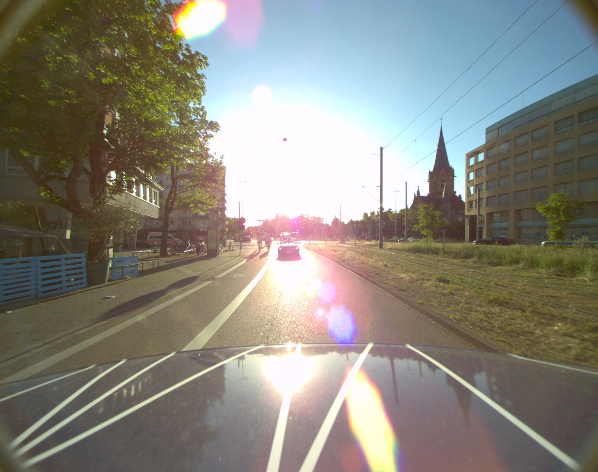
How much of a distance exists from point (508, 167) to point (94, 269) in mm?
61403

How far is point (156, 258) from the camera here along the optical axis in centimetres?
1582

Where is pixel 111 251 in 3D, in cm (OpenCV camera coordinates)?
(-640, 45, 713)

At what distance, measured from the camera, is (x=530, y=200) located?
125ft

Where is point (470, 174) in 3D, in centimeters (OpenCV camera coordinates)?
(4204, -1581, 5181)

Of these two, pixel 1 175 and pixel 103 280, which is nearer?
pixel 103 280

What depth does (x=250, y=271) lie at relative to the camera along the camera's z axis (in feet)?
33.8

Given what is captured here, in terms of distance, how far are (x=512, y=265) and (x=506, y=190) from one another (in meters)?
47.2

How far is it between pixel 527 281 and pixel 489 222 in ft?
171

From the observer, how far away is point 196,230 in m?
58.6

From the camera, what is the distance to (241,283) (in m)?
7.77

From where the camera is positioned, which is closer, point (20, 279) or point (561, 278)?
point (20, 279)

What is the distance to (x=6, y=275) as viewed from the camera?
4576mm

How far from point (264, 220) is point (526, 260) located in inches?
2241

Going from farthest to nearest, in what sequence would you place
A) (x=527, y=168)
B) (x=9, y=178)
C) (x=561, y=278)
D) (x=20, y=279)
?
(x=527, y=168)
(x=9, y=178)
(x=561, y=278)
(x=20, y=279)

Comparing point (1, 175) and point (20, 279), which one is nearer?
point (20, 279)

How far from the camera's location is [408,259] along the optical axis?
13511 mm

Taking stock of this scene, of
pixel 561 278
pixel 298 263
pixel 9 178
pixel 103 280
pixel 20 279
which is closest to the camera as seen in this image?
pixel 20 279

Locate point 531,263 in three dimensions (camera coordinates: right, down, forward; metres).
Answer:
(9.97, 1.09, 9.04)

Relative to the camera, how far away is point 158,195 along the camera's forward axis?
27737 millimetres

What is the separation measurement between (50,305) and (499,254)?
54.4 feet

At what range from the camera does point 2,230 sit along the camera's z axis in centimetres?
533

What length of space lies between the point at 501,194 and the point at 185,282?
5891 centimetres
